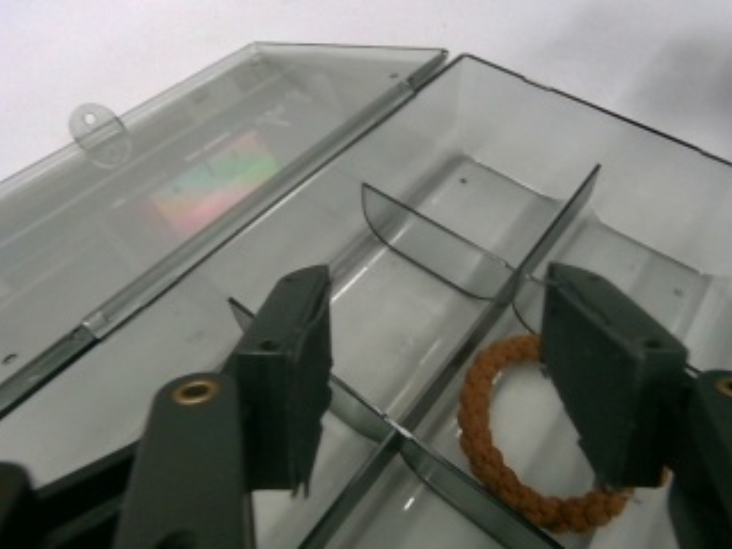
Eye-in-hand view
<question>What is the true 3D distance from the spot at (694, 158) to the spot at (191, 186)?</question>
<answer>Roughly 0.180 m.</answer>
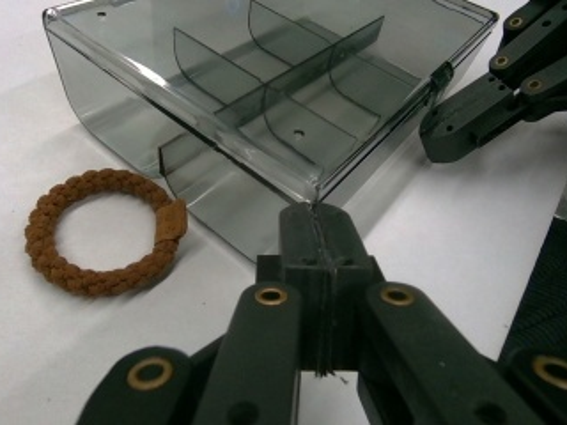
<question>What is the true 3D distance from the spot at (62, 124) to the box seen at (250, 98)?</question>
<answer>Roughly 0.086 m.</answer>
